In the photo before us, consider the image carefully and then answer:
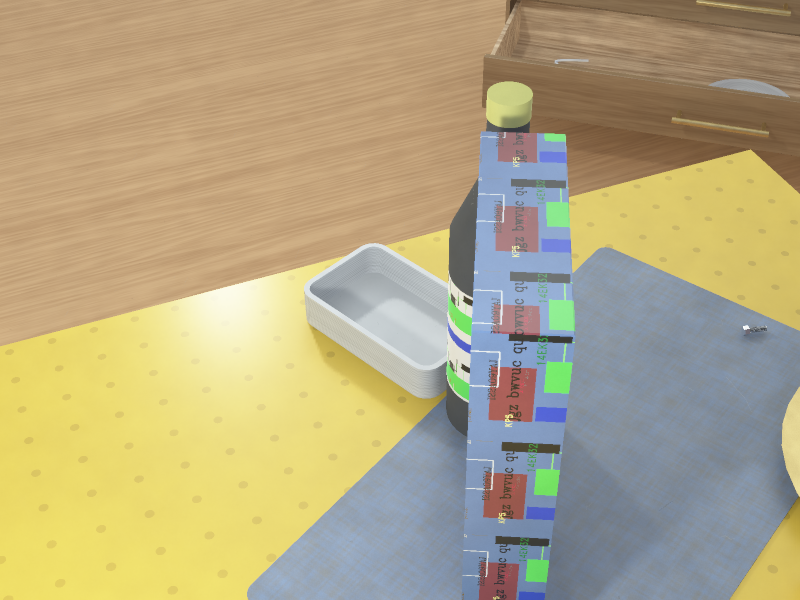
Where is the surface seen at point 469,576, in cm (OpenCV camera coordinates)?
(4.4, 17.6, 74.8)

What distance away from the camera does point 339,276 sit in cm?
106.7

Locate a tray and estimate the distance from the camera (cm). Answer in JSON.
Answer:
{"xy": [385, 316], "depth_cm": 105.3}

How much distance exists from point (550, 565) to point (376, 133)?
1639 millimetres

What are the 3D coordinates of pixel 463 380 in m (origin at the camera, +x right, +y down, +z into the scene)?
(0.049, 0.062, 0.910)

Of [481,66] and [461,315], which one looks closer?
[461,315]

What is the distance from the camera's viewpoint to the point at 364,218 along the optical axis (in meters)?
2.188

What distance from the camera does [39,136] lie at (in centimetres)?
240.6

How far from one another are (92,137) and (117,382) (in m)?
1.506

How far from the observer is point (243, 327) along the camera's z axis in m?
1.051

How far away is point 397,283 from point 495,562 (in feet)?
1.307

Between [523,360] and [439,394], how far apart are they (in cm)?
37.1

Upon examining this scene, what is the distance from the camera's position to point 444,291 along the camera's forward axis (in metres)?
1.039

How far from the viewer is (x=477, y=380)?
630 mm

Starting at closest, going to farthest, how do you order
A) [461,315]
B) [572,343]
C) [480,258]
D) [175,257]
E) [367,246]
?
[572,343] → [480,258] → [461,315] → [367,246] → [175,257]

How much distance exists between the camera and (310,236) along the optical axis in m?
2.150

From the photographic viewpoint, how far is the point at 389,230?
7.086ft

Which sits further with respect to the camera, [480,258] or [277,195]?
[277,195]
